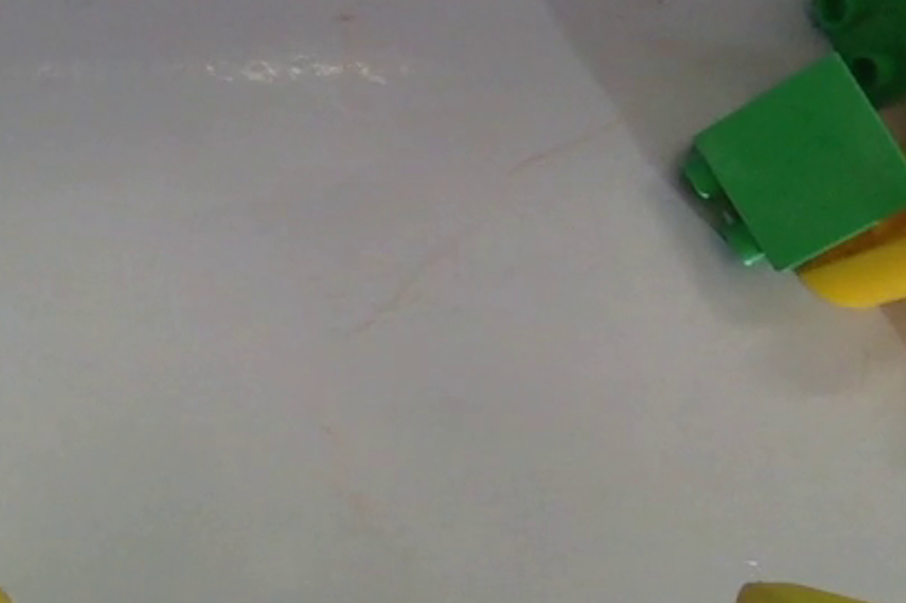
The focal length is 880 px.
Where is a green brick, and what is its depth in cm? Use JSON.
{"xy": [800, 172], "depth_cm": 16.4}
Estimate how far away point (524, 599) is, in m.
0.154
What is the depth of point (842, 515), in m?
0.174
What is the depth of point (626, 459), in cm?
16.5
